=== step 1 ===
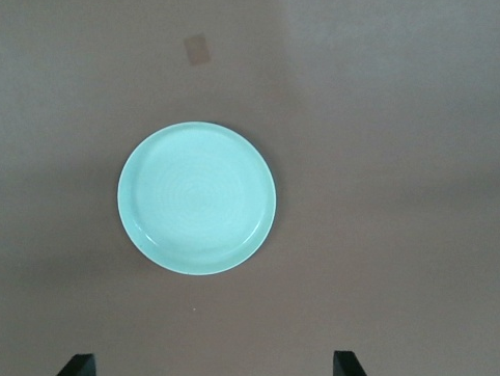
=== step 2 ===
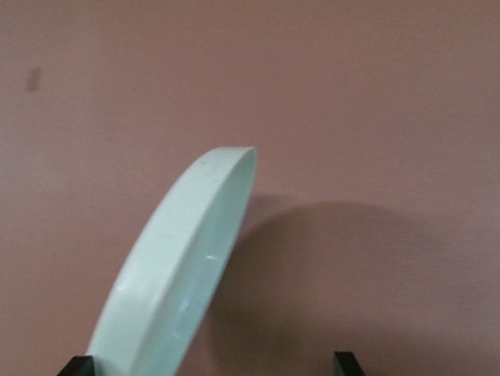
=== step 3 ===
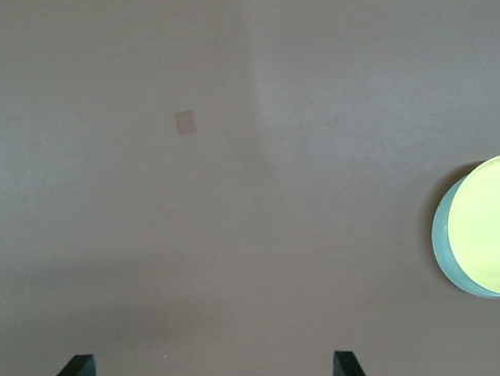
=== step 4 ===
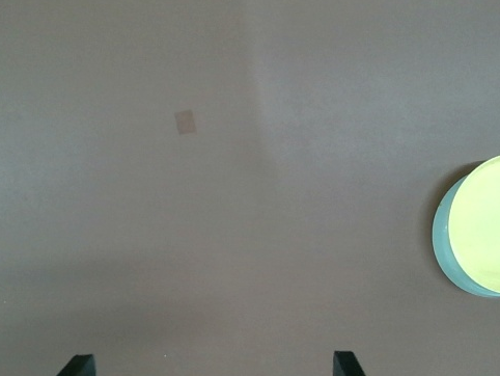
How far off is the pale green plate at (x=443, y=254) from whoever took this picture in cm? about 53.1 cm
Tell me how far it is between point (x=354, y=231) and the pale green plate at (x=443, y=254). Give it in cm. about 11.9 cm
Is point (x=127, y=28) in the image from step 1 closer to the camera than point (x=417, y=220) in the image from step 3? yes
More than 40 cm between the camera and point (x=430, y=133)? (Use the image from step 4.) yes
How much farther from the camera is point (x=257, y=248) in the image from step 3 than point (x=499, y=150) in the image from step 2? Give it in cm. 29.9 cm
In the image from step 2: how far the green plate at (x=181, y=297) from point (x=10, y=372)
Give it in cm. about 25.6 cm
